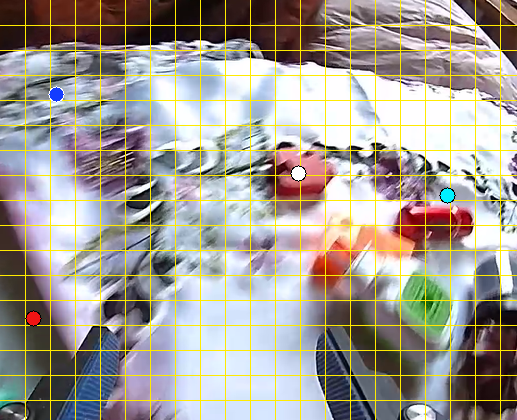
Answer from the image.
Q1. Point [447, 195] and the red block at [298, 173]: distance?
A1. ~15.1 centimetres.

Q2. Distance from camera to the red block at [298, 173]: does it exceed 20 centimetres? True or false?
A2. True.

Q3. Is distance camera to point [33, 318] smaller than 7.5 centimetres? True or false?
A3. False.

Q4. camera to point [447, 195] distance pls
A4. ~33.7 centimetres.

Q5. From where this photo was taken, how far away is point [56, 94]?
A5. ~28.3 centimetres.

